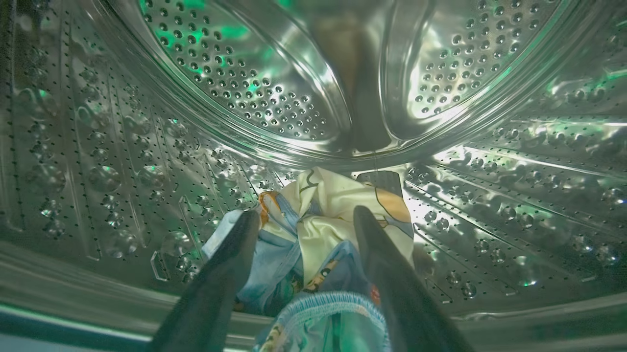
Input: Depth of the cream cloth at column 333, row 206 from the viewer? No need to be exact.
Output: approx. 25 cm
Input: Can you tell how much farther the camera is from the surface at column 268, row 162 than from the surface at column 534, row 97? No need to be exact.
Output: approx. 12 cm
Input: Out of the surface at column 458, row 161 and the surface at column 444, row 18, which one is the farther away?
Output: the surface at column 458, row 161
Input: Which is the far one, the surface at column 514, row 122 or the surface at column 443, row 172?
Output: the surface at column 443, row 172
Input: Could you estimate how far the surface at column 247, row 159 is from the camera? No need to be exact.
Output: approx. 36 cm
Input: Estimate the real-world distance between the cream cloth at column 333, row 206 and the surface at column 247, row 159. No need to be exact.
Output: approx. 17 cm
